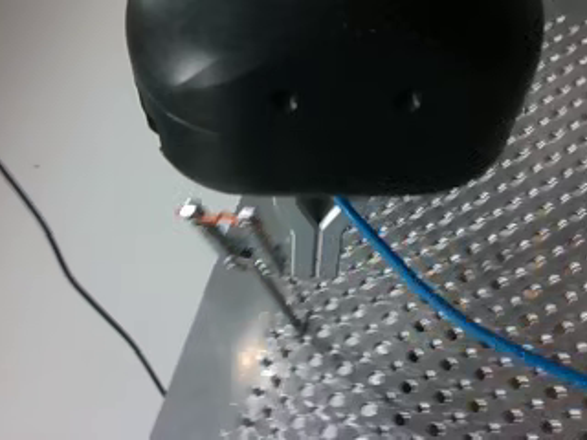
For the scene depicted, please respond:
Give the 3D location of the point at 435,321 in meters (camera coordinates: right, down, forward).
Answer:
(0.091, 0.065, 0.358)

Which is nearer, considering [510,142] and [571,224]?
[571,224]

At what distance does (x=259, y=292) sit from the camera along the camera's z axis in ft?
1.284

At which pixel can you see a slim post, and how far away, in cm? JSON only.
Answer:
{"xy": [255, 270], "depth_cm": 28.5}

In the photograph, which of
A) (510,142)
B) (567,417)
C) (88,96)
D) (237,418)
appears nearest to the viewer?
(567,417)

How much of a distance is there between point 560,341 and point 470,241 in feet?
0.270

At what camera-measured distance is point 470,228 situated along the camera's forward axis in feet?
1.257

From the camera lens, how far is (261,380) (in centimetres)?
36.3

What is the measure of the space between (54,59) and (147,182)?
581mm

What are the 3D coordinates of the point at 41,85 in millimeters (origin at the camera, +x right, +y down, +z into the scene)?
(-704, -376, 1551)

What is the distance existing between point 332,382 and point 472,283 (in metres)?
0.111

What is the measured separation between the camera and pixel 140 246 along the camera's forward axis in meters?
1.225

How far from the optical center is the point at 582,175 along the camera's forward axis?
0.385 m

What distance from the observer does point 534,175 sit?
1.287ft

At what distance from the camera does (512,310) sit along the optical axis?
351mm

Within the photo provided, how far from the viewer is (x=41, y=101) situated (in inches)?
59.89

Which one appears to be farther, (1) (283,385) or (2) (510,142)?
(2) (510,142)

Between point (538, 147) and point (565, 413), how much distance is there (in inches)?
7.14
